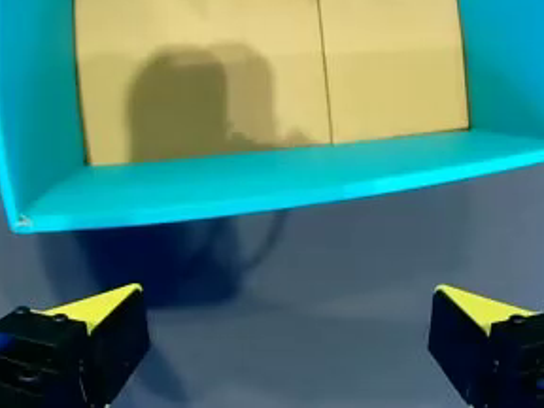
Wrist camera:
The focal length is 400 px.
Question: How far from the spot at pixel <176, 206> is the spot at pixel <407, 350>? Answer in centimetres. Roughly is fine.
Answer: About 34 cm.

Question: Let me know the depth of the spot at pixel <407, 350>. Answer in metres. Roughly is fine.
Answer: It's roughly 0.42 m from the lens.

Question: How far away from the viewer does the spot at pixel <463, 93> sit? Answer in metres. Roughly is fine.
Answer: Close to 0.35 m.

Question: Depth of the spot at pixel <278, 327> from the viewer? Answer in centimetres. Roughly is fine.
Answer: Around 39 cm.

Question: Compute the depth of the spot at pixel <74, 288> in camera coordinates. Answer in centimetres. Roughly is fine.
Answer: Looks like 35 cm.

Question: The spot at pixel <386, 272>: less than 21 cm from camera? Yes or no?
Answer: no

